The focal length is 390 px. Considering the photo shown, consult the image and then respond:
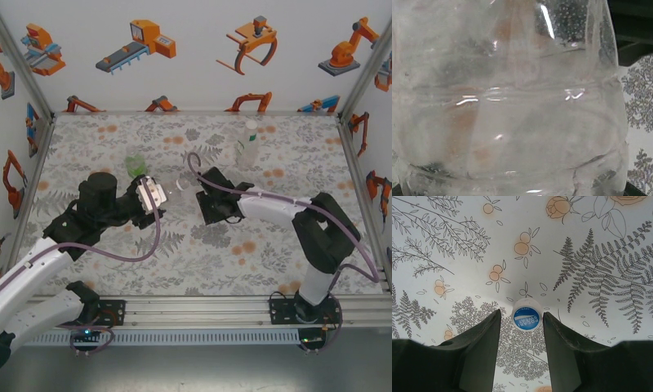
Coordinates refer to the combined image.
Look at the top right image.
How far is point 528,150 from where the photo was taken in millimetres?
73

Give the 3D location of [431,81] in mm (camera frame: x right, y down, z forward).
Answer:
(-18, -3, 76)

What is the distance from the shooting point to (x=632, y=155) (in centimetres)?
34.5

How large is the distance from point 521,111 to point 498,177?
1.3 centimetres

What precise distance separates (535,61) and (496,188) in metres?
0.025

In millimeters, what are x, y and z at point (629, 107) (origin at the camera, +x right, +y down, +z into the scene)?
(98, 8, 359)

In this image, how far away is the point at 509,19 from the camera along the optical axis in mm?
74

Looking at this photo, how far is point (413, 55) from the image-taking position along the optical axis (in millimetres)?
79

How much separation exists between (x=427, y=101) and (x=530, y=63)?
2.1 cm

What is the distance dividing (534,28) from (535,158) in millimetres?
25

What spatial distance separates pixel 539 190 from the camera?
0.074 meters

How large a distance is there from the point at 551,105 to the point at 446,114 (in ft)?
0.065

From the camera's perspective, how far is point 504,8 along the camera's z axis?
75 millimetres

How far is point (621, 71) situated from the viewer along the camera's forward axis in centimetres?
37.1

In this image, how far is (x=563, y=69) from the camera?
0.076 meters

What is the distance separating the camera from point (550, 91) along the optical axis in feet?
0.244

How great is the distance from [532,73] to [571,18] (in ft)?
0.046

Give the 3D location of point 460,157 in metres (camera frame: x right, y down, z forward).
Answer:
(-0.012, 0.011, 0.074)
